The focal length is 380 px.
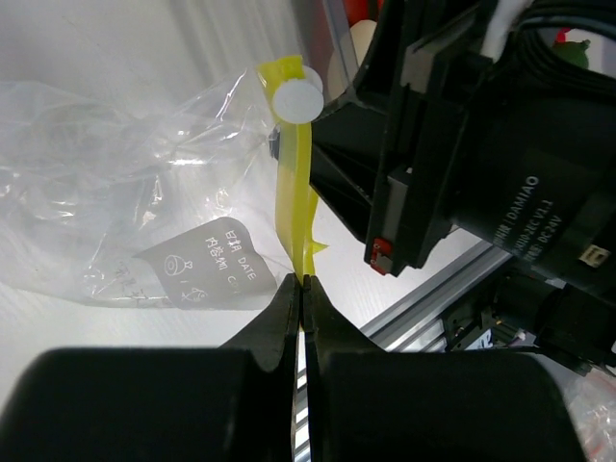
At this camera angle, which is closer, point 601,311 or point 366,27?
point 366,27

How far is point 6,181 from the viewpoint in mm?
210

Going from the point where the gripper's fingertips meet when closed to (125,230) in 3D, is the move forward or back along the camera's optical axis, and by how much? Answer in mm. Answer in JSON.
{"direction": "forward", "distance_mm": 97}

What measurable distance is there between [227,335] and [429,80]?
269mm

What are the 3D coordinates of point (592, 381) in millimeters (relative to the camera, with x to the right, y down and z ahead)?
(484, 252, 634)

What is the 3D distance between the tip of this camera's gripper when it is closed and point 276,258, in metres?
0.161

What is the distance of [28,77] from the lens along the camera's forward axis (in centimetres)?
20.3

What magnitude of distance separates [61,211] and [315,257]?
7.48 inches

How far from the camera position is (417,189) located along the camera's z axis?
112 millimetres

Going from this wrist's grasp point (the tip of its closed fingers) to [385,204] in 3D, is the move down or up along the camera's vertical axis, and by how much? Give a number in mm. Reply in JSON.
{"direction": "up", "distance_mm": 30}

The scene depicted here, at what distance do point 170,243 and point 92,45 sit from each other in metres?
0.128

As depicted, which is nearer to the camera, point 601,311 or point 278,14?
point 278,14

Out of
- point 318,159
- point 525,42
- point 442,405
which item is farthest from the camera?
point 318,159

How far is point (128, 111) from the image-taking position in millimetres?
230

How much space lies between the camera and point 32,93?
0.673ft

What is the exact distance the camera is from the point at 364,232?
0.163 meters

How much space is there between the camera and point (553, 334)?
396 millimetres

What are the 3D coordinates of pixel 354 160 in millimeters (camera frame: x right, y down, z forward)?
(19, -31, 157)

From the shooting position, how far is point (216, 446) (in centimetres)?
2.8

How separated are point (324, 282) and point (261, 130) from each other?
14.6 centimetres

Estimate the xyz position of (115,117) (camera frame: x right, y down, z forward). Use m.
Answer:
(-0.118, -0.071, 0.228)

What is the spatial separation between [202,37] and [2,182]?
0.146m

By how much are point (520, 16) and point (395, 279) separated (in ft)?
1.038

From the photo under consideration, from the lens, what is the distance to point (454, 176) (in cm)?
10.6

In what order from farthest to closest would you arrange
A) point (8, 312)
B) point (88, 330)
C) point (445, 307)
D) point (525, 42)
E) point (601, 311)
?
point (445, 307) → point (601, 311) → point (88, 330) → point (8, 312) → point (525, 42)

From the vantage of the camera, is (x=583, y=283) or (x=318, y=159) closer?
(x=583, y=283)

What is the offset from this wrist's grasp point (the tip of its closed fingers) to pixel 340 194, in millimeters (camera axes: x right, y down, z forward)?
(16, -38, 25)
